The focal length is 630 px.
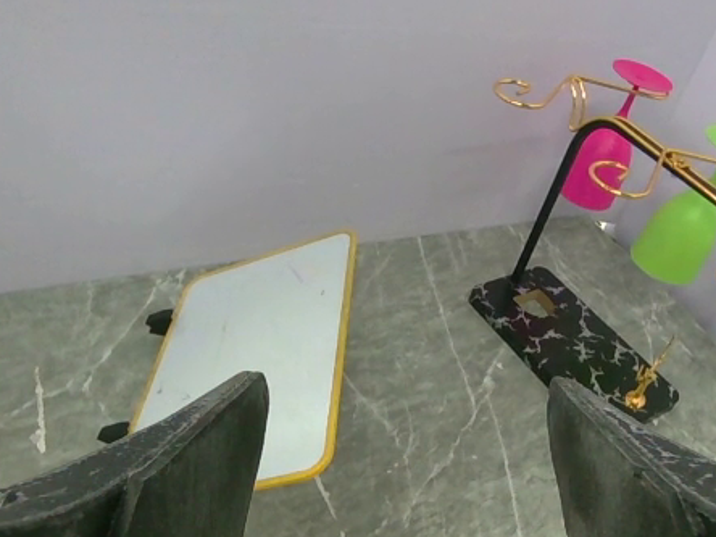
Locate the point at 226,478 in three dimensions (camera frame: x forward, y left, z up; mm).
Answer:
(122, 25, -41)

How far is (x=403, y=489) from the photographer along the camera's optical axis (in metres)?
0.596

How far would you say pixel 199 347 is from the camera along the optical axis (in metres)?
0.631

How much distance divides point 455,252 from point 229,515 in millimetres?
796

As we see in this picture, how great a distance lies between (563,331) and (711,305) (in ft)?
0.943

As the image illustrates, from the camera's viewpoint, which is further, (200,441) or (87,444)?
(87,444)

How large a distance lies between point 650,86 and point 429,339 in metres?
0.386

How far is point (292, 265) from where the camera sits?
2.200 ft

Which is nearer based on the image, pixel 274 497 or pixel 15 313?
pixel 274 497

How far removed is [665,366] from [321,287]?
0.477 m

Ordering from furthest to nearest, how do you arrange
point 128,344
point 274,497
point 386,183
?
point 386,183, point 128,344, point 274,497

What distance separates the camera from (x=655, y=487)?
0.084 m

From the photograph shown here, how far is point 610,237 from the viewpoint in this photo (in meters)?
0.995

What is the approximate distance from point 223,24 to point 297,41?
7.6 centimetres

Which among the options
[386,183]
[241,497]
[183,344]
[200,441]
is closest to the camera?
[200,441]

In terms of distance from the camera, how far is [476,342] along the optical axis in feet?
2.508

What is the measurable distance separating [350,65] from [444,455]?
0.427 meters

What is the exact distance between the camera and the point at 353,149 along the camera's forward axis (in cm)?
77.5

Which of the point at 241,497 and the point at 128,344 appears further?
the point at 128,344

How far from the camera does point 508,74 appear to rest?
0.787 m

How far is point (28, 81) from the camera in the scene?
0.594 meters

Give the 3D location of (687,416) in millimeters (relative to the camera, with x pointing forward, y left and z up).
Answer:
(719, -399, -179)

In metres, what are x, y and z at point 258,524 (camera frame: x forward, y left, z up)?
(0.550, 0.087, -0.226)
